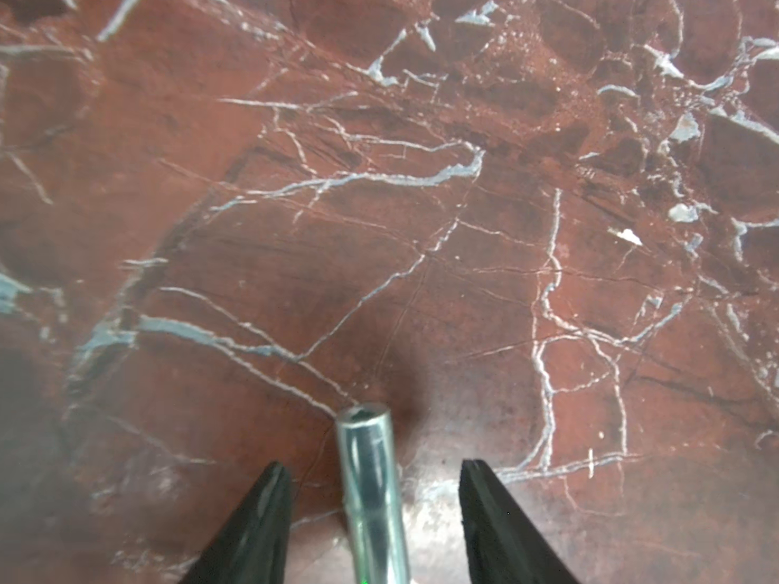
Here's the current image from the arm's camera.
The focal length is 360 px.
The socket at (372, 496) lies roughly 1.0 cm from the fingertips.
